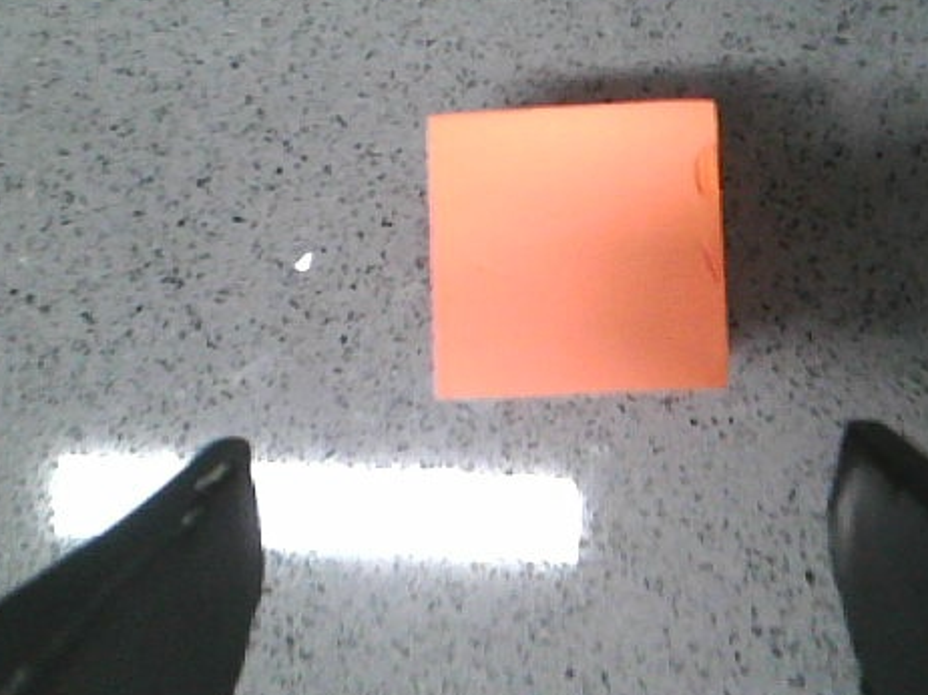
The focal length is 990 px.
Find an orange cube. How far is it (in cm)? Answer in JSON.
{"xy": [575, 213], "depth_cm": 20.5}
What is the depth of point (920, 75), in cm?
25.9
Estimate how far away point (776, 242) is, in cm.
26.0
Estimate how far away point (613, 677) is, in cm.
26.0
